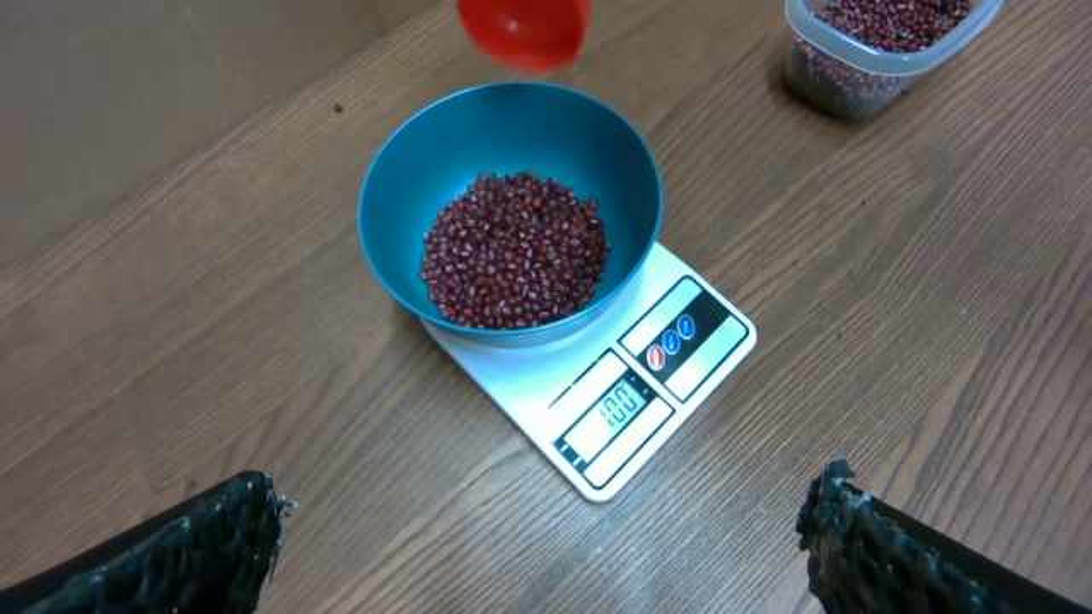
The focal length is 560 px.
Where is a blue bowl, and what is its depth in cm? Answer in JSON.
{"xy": [502, 128], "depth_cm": 35.9}
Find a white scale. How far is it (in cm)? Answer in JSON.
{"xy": [598, 391], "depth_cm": 33.6}
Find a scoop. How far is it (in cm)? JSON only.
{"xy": [524, 33], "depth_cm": 28.1}
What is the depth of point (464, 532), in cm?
32.4
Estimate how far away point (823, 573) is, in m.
0.091
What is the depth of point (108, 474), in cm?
35.1
